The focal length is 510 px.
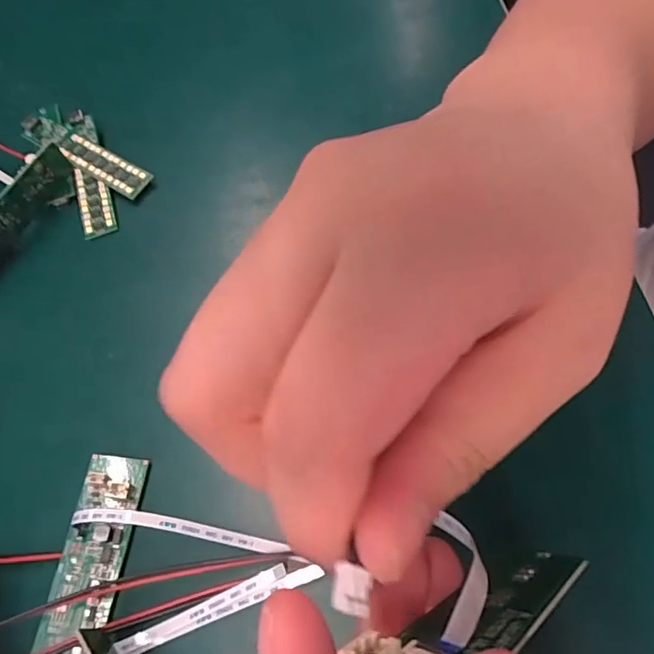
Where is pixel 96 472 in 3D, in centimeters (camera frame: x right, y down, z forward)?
(-8.8, 5.6, 19.7)

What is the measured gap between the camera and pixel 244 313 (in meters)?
0.082

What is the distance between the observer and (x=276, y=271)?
0.083 m

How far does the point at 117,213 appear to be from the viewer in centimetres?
26.7

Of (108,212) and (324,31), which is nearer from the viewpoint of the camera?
(108,212)

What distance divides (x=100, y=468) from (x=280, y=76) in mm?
457

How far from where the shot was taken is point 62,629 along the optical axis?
175mm

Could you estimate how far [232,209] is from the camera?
25.7 cm

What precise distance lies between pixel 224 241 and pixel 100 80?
33.7 centimetres

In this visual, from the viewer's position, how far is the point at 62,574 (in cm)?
18.2

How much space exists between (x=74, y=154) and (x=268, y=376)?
25.4 centimetres

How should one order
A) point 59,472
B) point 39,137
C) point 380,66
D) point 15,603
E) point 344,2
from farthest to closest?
point 380,66 → point 344,2 → point 39,137 → point 59,472 → point 15,603

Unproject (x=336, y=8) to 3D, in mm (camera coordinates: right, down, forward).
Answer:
(9, -292, 470)

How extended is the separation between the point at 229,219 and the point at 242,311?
18.5 centimetres

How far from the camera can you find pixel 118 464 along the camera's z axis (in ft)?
0.653

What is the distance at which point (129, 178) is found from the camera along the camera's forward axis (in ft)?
0.889

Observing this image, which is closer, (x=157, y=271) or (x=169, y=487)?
(x=169, y=487)

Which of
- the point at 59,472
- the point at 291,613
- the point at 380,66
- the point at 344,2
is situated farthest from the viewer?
the point at 380,66

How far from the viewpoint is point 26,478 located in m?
0.209

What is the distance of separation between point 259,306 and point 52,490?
173 mm

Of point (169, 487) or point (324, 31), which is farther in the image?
point (324, 31)

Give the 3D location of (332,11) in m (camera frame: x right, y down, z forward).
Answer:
(0.005, -0.290, 0.471)

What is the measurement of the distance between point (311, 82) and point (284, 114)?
0.047 m
